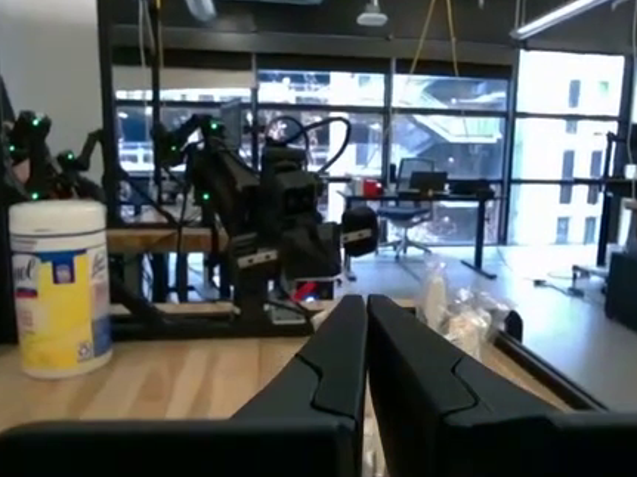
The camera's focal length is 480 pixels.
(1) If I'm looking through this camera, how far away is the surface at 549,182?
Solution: About 4.948 m.
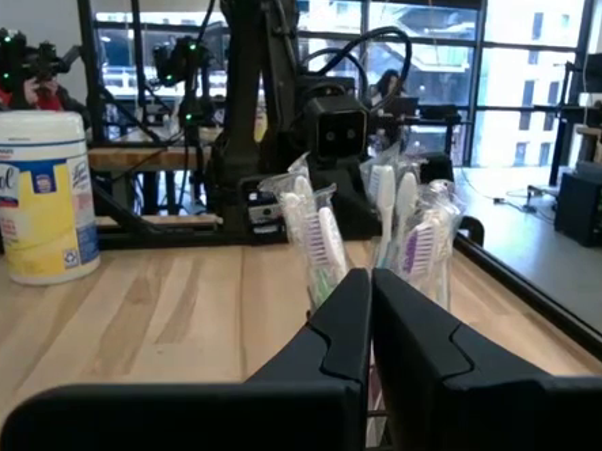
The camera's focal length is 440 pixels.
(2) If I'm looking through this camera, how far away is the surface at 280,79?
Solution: About 0.500 m.
